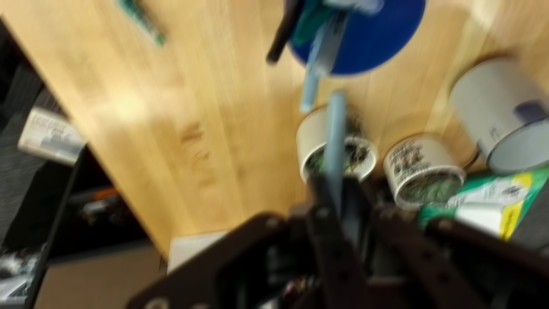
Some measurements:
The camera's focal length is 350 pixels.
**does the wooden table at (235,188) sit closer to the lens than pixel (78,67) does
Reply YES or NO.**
NO

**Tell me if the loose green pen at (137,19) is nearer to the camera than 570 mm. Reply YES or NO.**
YES

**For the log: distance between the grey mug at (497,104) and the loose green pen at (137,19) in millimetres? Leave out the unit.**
311

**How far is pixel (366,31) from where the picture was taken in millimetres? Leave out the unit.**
221

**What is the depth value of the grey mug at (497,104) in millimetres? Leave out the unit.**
302

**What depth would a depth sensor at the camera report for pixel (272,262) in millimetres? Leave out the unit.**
116

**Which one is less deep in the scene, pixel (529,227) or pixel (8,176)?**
pixel (8,176)

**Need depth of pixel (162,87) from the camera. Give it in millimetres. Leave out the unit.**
344

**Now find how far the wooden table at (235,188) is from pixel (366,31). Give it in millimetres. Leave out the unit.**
304

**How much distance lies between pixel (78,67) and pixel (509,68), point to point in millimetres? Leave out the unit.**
396

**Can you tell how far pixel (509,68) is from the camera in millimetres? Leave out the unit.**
320

